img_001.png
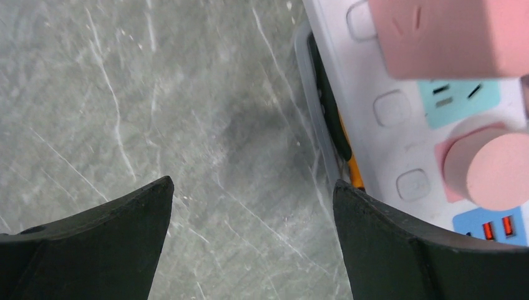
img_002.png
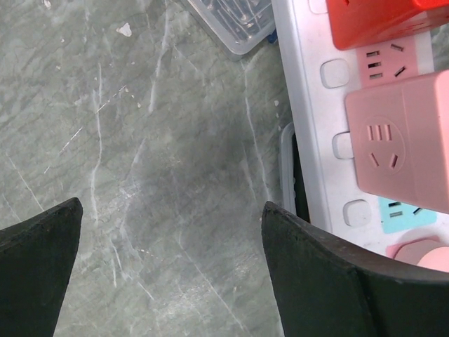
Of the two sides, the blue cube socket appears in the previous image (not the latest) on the right.
